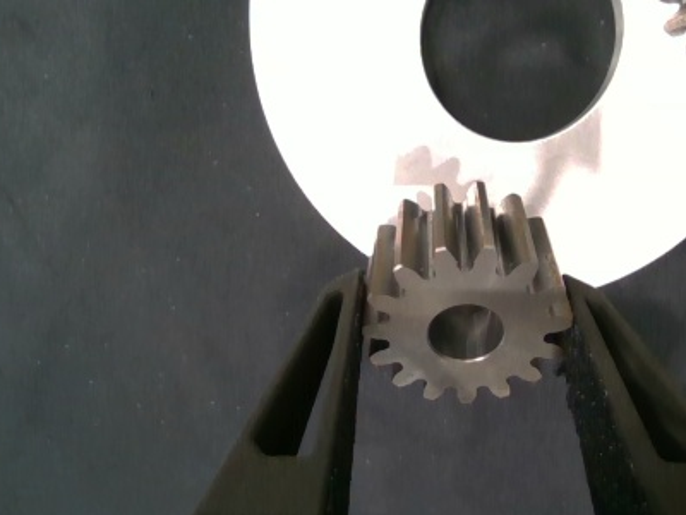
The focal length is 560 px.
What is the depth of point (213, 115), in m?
0.15
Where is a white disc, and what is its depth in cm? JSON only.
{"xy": [631, 174], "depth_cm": 15.0}
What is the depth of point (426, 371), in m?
0.12
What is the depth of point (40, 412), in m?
0.19
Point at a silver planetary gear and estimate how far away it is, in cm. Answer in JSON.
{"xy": [472, 344], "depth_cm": 12.0}
